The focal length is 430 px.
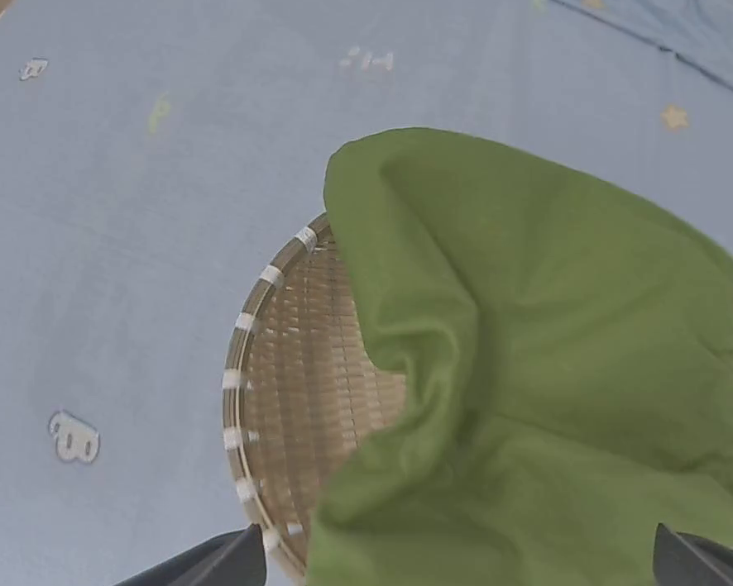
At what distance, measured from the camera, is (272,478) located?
206 mm

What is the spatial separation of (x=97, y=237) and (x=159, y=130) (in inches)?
4.40

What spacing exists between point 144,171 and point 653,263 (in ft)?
1.30

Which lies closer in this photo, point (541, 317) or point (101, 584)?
point (541, 317)

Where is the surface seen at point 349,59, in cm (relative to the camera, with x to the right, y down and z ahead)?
(-2.3, -22.5, 39.4)

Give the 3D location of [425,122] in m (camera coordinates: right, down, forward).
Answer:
(0.048, -0.150, 0.362)

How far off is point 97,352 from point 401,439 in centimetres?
26.7

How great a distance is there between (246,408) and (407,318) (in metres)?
0.09

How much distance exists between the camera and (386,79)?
382 millimetres

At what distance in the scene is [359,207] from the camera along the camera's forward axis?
199 millimetres

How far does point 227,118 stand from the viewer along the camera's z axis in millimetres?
377

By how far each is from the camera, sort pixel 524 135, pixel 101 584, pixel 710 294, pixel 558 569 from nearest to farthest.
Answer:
1. pixel 558 569
2. pixel 710 294
3. pixel 101 584
4. pixel 524 135

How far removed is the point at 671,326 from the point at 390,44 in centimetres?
36.8

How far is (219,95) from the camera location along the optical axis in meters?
0.39

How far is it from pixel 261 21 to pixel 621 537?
1.761ft

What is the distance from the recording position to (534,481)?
16.9 centimetres

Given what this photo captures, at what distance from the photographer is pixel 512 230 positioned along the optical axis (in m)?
0.21

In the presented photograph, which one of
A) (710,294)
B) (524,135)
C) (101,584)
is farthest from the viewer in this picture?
(524,135)

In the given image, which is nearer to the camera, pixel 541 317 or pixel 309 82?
pixel 541 317

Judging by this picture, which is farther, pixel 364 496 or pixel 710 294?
pixel 710 294

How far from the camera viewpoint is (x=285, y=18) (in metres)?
0.42

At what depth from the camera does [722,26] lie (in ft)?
1.20

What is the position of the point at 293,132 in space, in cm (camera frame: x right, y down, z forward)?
(-6.6, -13.8, 36.6)
